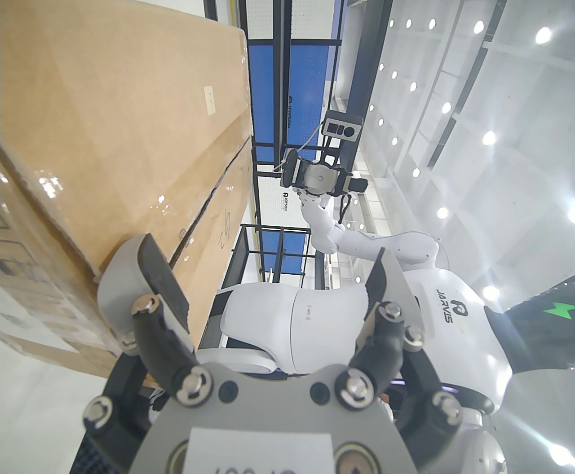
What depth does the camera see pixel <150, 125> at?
Maybe 104 millimeters.

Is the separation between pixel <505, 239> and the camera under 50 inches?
no

